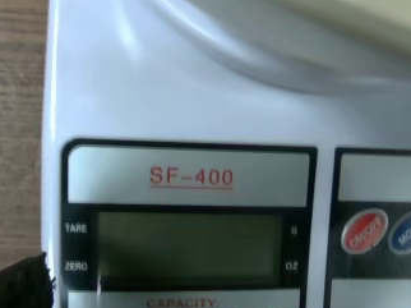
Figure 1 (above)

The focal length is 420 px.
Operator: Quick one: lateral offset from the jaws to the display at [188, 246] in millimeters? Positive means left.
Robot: +17
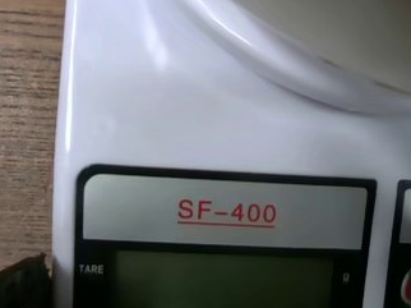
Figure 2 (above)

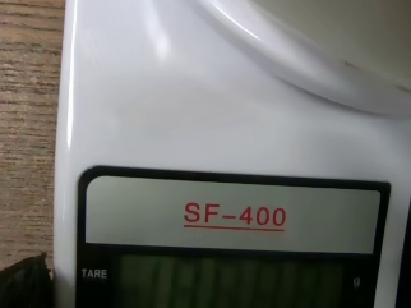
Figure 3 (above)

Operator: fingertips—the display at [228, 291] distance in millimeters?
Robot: 5
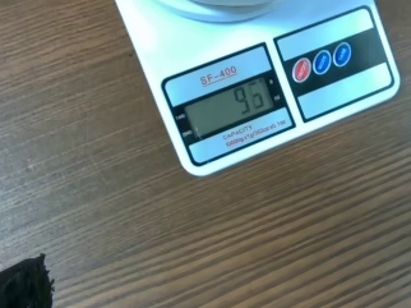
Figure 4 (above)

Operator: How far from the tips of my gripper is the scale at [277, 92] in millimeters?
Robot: 172
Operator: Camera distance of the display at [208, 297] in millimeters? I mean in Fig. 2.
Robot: 96
